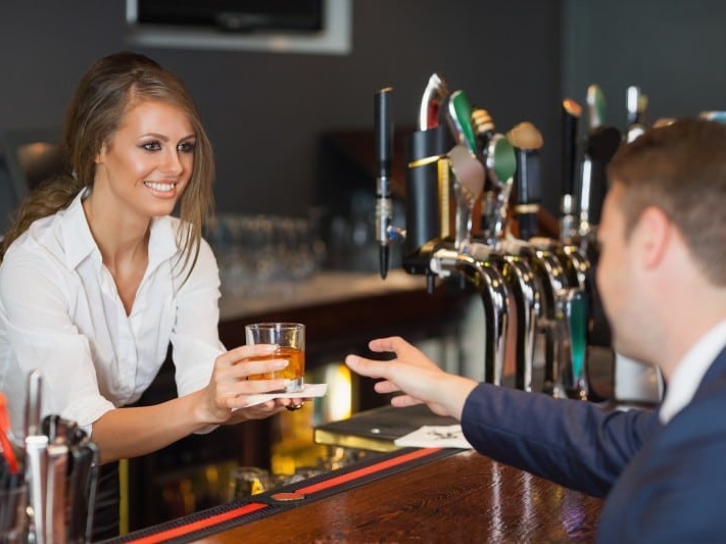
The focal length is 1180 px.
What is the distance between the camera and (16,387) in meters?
2.17

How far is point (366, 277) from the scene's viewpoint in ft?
16.6

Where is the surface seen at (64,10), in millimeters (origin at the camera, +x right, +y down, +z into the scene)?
(-1055, -925, 4188)

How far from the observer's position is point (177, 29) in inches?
183

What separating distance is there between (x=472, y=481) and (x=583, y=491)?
0.33m

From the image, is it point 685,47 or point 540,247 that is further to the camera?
point 685,47

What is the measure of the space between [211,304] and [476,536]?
0.94 m

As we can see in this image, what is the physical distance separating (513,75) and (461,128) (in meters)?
4.29

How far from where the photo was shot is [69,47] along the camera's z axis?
419cm

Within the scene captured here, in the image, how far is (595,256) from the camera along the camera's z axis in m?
2.82

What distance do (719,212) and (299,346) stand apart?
2.74 feet

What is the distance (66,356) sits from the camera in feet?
6.85

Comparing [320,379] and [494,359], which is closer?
[494,359]

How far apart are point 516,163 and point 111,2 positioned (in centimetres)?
233

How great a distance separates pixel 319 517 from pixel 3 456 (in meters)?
0.50

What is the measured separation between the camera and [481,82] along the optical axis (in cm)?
628

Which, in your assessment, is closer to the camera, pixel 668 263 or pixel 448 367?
pixel 668 263

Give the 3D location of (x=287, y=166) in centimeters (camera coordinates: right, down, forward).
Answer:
(-33, -46, 515)

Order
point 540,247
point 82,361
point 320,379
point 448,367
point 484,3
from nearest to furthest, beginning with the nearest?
point 82,361 → point 540,247 → point 320,379 → point 448,367 → point 484,3

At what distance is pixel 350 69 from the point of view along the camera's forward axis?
17.7 feet

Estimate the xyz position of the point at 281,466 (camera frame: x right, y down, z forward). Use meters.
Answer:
(-0.27, 0.63, 3.84)

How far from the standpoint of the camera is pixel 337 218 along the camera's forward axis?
5.30m

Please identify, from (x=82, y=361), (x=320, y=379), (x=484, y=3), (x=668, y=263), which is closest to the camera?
(x=668, y=263)
